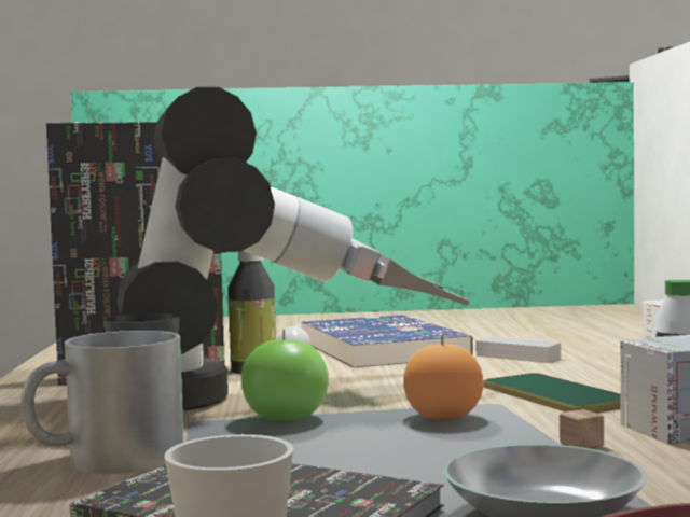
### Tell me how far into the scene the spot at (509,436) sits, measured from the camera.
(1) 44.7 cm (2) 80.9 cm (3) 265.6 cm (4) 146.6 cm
2

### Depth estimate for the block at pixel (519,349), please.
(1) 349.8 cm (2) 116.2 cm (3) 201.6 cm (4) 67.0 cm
2

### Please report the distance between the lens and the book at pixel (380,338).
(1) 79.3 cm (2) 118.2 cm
2

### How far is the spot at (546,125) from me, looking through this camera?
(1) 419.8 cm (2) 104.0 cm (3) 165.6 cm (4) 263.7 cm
3

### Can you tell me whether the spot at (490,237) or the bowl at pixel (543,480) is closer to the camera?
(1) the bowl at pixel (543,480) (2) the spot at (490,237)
1

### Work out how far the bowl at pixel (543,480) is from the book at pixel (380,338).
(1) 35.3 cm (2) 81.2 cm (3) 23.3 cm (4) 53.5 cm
4

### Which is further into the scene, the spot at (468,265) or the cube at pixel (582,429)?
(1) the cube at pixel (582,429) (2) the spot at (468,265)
2

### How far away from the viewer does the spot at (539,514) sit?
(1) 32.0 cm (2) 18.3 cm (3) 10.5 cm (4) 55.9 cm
4

